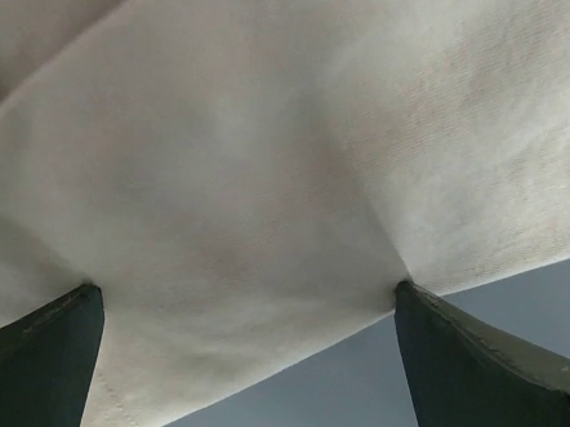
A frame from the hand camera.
Q1. the depth at pixel (448, 365) in metres? Tell me briefly.
A1. 0.111 meters from the camera.

Q2. Estimate, in the real 3D scene, the distance from pixel (183, 330) to pixel (461, 256). I need it in metres. Tell me briefly.
A2. That's roughly 0.082 meters.

Q3. i need the depth for pixel (382, 249)
I need it in metres. Tell me briefly.
A3. Somewhere near 0.133 meters.

Q4. what is distance of pixel (138, 208) to the camera
I need it in metres. Tell me briefly.
A4. 0.122 meters or so.

Q5. Give me the direct distance from pixel (566, 248) to pixel (382, 249). I need it in metres. Tell me briefly.
A5. I get 0.047 meters.

Q6. How far back from the lens is pixel (566, 248) in metres? Tell me briefly.
A6. The camera is 0.134 meters from pixel (566, 248).

